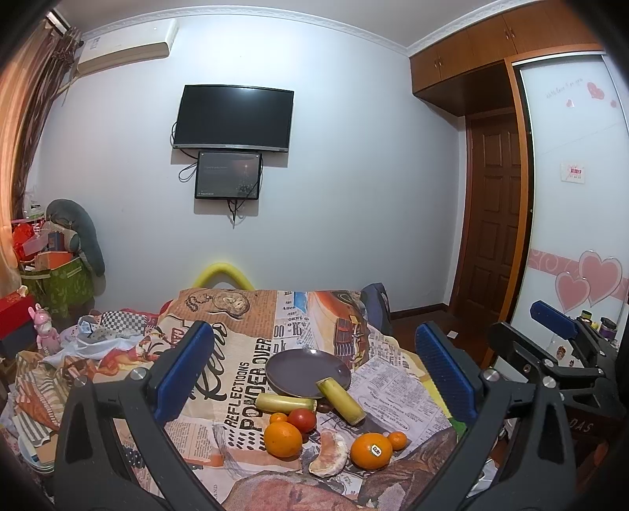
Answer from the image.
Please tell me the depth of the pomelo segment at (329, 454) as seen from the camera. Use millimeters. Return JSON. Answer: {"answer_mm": 273}
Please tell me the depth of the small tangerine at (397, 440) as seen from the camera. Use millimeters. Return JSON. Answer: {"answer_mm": 296}
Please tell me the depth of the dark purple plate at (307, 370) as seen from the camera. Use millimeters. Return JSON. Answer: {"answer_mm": 525}
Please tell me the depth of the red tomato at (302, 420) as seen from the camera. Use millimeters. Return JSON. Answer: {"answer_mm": 332}
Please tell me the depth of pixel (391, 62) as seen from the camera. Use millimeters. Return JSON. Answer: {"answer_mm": 1535}
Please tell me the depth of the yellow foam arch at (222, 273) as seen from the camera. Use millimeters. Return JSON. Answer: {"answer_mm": 1463}
